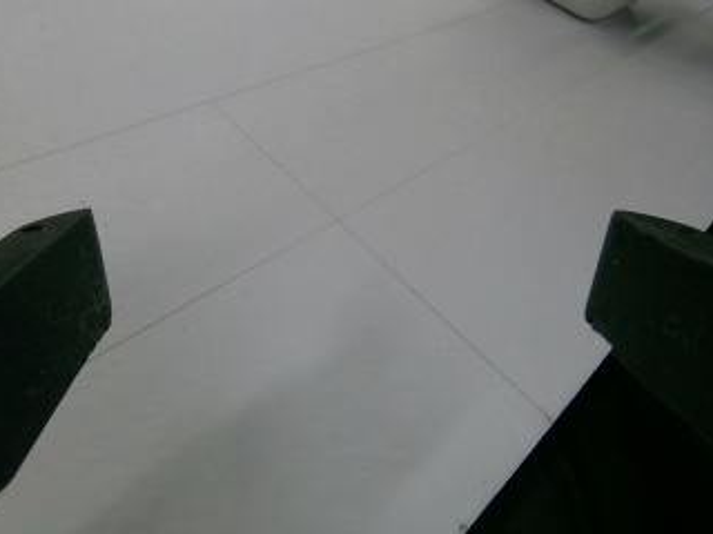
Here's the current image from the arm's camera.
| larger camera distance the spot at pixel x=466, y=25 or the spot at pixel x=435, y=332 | The spot at pixel x=466, y=25. |
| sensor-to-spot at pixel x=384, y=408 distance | 157 mm. |
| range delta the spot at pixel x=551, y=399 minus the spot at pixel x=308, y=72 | -91 mm. |
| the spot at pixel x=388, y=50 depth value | 299 mm. |
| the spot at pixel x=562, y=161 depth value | 268 mm. |
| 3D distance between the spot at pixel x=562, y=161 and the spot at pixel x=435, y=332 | 144 mm. |
